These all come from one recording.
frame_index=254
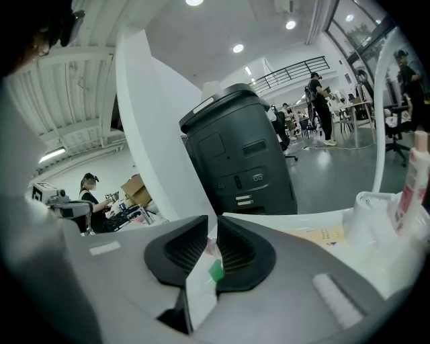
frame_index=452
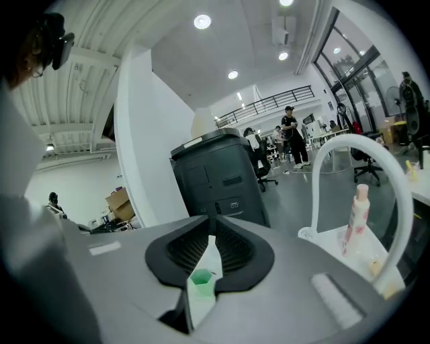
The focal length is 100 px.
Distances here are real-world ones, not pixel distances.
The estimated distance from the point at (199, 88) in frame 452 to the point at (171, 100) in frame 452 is 334.0cm.
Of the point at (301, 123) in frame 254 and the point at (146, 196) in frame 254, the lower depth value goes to the point at (146, 196) in frame 254.
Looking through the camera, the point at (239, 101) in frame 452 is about 528.6cm away.
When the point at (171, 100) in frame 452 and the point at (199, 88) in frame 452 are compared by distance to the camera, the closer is the point at (171, 100) in frame 452.
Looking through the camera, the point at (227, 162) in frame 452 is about 62.0cm away.
